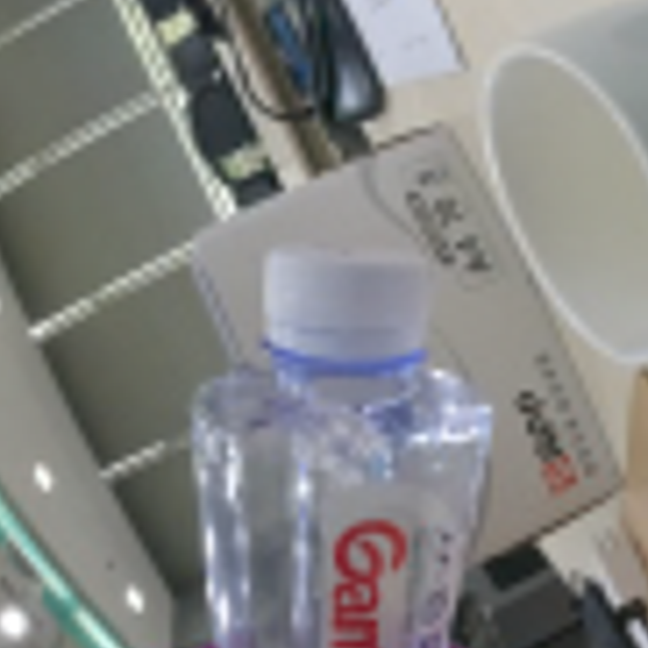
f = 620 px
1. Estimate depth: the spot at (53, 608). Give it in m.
3.27 meters.
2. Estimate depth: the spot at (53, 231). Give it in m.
4.99 meters.
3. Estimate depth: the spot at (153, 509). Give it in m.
5.22 meters.
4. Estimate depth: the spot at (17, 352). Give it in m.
4.49 meters.
